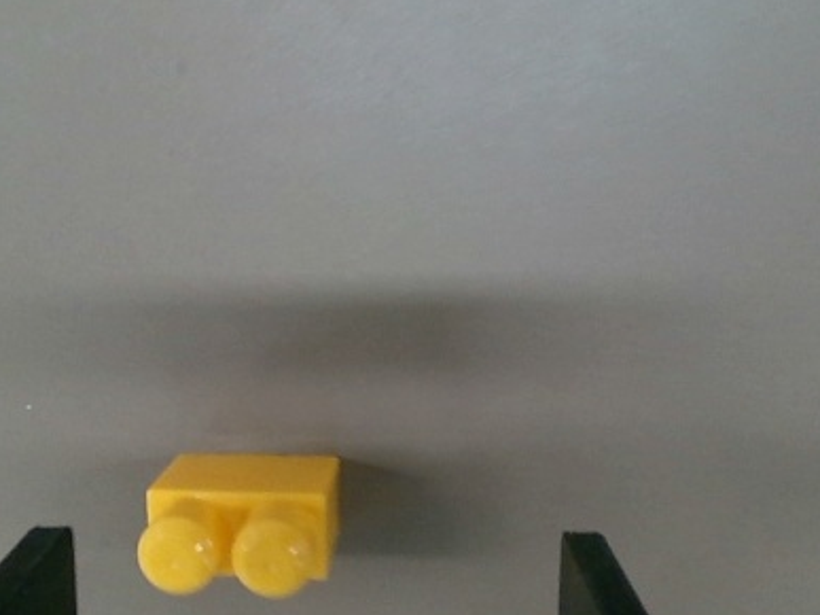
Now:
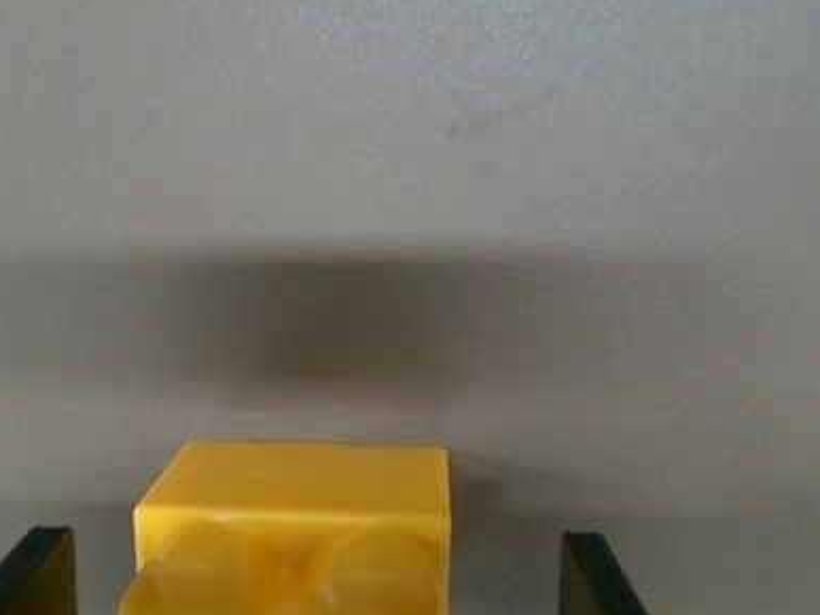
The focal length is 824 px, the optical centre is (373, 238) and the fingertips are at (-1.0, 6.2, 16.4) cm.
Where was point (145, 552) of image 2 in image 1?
[153, 514]
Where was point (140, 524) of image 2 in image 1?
[151, 499]
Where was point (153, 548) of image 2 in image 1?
[159, 512]
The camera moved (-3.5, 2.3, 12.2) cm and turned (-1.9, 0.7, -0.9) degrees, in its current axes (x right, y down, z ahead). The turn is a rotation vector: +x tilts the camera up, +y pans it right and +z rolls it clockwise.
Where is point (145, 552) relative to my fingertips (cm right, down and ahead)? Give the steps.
Same point in image 1: (153, 514)
Lens distortion: small
With the camera's turn undone = (153, 514) rotated by (1.9, -0.7, 0.9) degrees = (140, 481)
Disparity in y = 481 − 552 = -71 px
Pixels from centre = 481 − 238 = 243 px
Depth = (focal length × move down − pixels from centre × move ahead) / disparity = (824 × 2.3 − 243 × 12.2) / (-71) = (1895.2 − 2964.6) / (-71) = -1069.4 / (-71) = 15.1 cm
Right of the camera = (x − centre x) × depth / focal length = (145 − 373) × 15.1 / 824 = -4.2 cm
Down from the camera = (y − centre y) × depth / focal length = (552 − 238) × 15.1 / 824 = 5.8 cm
Offset = (right, down, depth) − fingertips = (-4.2, 5.8, 15.1) − (-1.0, 6.2, 16.4) = (-3.2, -0.4, -1.3) cm
Between the fingers? maybe
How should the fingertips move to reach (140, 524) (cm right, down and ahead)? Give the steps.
Same point in image 1: (151, 499)
Lens distortion: small
With the camera's turn undone = (151, 499) rotated by (1.9, -0.7, 0.9) degrees = (139, 467)
Disparity in y = 467 − 524 = -57 px
Pixels from centre = 467 − 238 = 229 px
Depth = (focal length × move down − pixels from centre × move ahead) / disparity = (824 × 2.3 − 229 × 12.2) / (-57) = (1895.2 − 2793.8) / (-57) = -898.6 / (-57) = 15.8 cm
Right of the camera = (x − centre x) × depth / focal length = (140 − 373) × 15.8 / 824 = -4.5 cm
Down from the camera = (y − centre y) × depth / focal length = (524 − 238) × 15.8 / 824 = 5.5 cm
Offset = (right, down, depth) − fingertips = (-4.5, 5.5, 15.8) − (-1.0, 6.2, 16.4) = (-3.5, -0.7, -0.6) cm
Between the fingers? maybe
